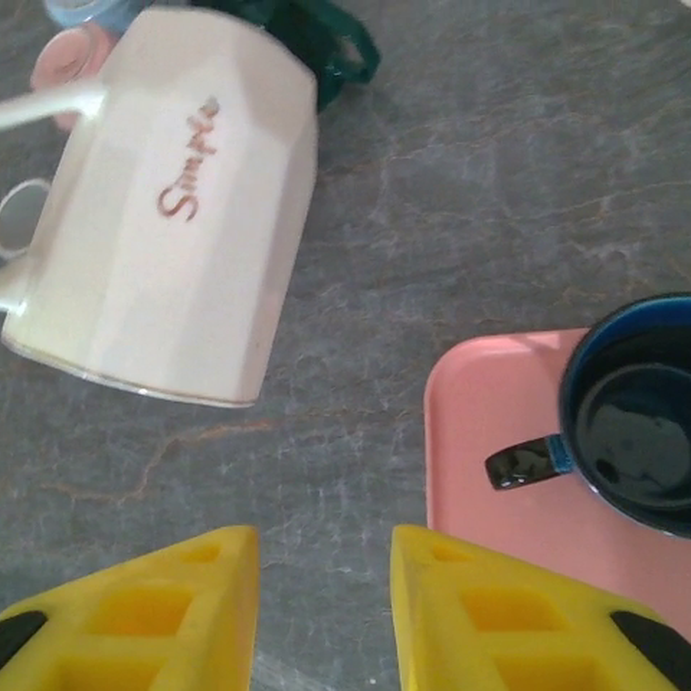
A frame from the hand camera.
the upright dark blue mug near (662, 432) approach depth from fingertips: 0.16 m.
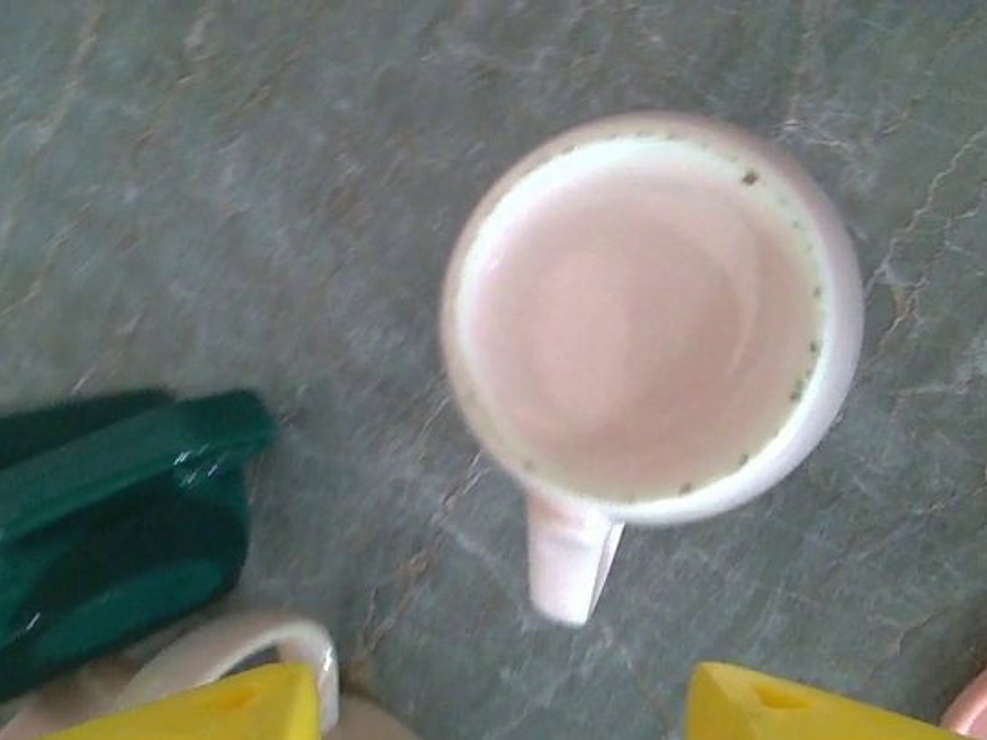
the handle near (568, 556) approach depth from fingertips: 0.03 m.
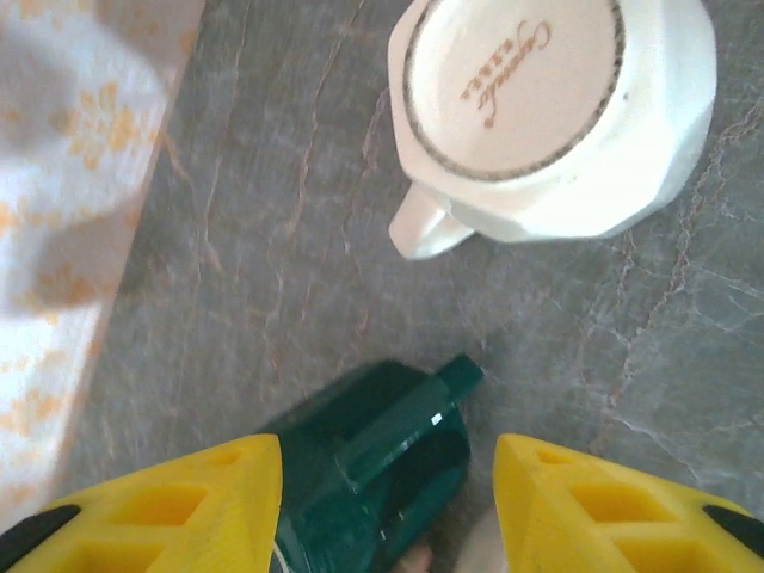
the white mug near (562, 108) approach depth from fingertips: 0.03 m.
